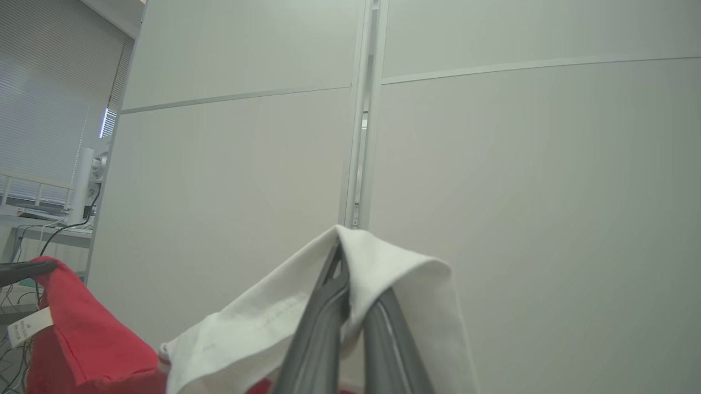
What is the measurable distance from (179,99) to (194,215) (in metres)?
0.41

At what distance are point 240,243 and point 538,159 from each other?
0.74m

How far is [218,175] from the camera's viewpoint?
2.613 ft

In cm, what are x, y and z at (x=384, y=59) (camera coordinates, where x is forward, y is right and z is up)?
(70.2, 9.4, 36.1)

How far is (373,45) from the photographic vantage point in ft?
2.37

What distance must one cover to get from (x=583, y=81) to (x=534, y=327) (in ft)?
1.71

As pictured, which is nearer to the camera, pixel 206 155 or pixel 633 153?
pixel 633 153

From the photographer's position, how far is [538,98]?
0.57 m

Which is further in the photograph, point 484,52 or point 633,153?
point 484,52

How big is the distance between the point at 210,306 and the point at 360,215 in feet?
1.58

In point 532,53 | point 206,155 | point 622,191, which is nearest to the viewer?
point 622,191

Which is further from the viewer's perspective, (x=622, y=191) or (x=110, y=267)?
(x=110, y=267)

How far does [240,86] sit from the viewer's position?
32.51 inches

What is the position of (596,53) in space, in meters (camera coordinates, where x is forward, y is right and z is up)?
(0.551, 0.532, 0.308)

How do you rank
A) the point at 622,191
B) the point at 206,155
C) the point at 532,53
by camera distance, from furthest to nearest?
1. the point at 206,155
2. the point at 532,53
3. the point at 622,191

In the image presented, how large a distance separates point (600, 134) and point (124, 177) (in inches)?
53.04

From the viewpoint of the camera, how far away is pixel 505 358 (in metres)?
0.52

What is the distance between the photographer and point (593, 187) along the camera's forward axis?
1.701ft

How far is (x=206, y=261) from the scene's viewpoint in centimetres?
76.1

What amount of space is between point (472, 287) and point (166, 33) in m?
1.28

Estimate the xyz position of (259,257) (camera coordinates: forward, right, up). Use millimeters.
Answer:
(714, -233, -160)

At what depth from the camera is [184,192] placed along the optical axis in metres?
0.82

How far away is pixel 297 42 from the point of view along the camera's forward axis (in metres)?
0.79
